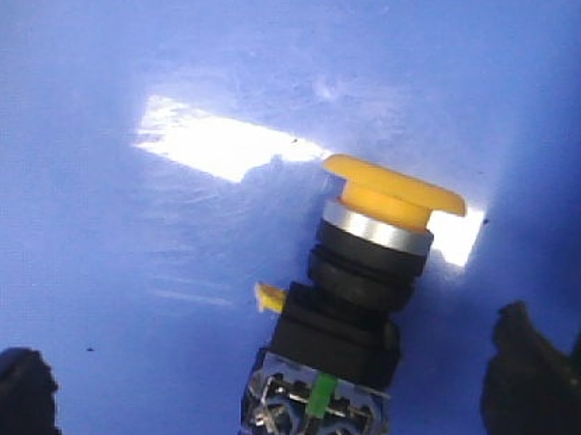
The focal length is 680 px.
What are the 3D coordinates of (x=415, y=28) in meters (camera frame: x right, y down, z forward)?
(0.034, -0.052, 0.191)

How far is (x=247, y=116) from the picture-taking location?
0.193m

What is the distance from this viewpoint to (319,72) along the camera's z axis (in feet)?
0.631

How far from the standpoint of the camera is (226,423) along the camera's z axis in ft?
0.646

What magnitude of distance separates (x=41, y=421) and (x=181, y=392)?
3.76 inches

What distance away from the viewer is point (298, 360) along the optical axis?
165mm

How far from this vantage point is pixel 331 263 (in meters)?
0.167

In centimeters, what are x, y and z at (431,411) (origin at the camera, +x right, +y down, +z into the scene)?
(4.0, 5.5, 19.4)

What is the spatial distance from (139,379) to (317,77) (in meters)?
0.100

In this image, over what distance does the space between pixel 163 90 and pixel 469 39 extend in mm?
86

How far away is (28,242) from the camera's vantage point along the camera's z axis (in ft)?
0.645

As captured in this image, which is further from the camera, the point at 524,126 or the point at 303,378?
the point at 524,126

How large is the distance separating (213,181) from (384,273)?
0.190 feet

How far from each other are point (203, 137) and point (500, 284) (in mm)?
92

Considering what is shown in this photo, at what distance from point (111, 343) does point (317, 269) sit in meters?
0.069

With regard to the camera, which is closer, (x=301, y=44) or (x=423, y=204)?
(x=423, y=204)

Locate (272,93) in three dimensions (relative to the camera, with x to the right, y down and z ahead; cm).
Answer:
(-0.5, -3.5, 19.3)

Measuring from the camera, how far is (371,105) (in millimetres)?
192

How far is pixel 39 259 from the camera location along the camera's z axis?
0.197m

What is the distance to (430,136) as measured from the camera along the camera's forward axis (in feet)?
0.628

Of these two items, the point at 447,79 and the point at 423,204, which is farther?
the point at 447,79
